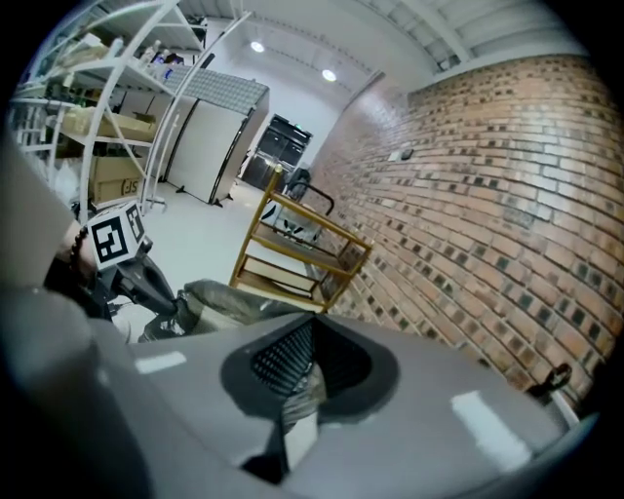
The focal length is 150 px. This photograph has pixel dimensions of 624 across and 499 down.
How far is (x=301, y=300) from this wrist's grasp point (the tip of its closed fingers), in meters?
0.837

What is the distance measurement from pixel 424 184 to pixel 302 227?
120.6 cm

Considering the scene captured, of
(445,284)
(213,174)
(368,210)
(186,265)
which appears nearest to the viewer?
(445,284)

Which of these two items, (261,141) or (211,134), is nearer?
(211,134)

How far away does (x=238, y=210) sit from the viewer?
2235 mm

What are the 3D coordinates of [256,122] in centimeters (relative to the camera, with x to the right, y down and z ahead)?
(-84.7, -180.0, 173.6)

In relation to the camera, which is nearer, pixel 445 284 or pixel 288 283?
pixel 445 284

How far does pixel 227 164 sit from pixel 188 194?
740mm

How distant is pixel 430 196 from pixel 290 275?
106.3cm

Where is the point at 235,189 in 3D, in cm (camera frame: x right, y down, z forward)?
(-200.2, -137.4, 337.0)

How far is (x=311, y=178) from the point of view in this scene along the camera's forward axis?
12.315 ft

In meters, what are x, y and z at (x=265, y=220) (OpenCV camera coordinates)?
(-0.515, -0.241, 1.515)

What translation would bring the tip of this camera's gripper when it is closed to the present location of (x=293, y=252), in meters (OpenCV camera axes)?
(-0.096, -0.004, 0.645)

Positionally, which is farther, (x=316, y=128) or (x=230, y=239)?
(x=316, y=128)

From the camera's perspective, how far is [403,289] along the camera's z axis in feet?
1.994

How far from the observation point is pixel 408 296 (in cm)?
57.1

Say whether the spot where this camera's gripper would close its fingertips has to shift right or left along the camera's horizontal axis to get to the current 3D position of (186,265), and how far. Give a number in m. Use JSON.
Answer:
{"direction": "left", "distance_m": 0.849}

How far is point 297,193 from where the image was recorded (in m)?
3.761

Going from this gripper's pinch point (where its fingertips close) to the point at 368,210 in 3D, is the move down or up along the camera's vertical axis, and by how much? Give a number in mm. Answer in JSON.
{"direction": "up", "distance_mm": 314}

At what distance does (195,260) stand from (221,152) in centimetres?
152.3

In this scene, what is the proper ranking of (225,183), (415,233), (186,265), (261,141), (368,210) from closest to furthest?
1. (415,233)
2. (186,265)
3. (368,210)
4. (225,183)
5. (261,141)

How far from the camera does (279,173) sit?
59.0 centimetres

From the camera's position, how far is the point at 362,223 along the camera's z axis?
1.100 metres

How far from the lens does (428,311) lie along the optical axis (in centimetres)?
46.4

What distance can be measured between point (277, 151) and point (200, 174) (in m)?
4.051

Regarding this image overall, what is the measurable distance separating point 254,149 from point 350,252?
18.260 ft

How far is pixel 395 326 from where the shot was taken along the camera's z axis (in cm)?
55.8
